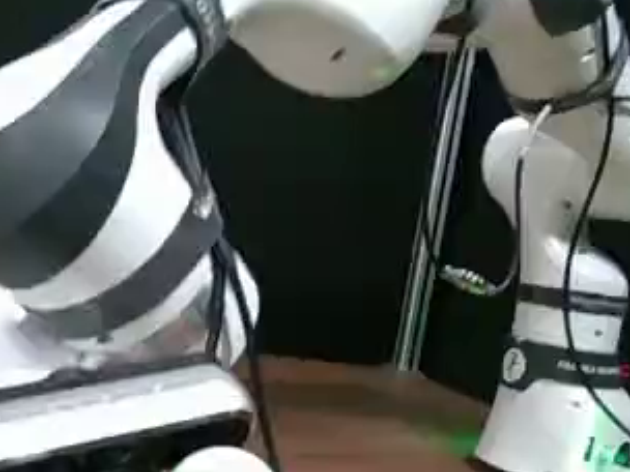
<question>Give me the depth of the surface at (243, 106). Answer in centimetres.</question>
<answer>148.6 cm</answer>
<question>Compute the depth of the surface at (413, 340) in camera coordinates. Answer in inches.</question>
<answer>62.8 in</answer>
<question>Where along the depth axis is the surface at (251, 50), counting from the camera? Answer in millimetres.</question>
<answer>491 mm</answer>
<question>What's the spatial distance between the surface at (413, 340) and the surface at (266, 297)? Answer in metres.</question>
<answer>0.311 m</answer>
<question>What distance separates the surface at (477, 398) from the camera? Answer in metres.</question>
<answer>1.381 m</answer>
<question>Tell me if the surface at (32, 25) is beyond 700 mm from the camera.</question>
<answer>yes</answer>
